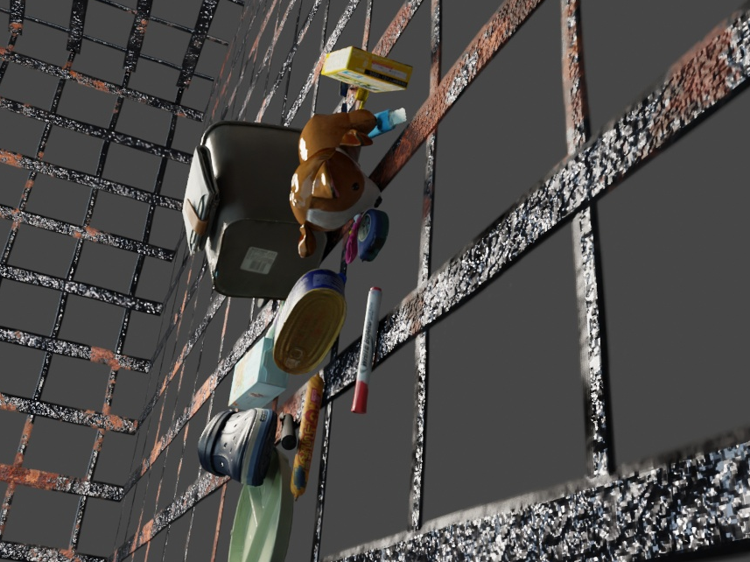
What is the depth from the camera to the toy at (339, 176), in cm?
102.1
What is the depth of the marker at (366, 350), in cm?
89.8
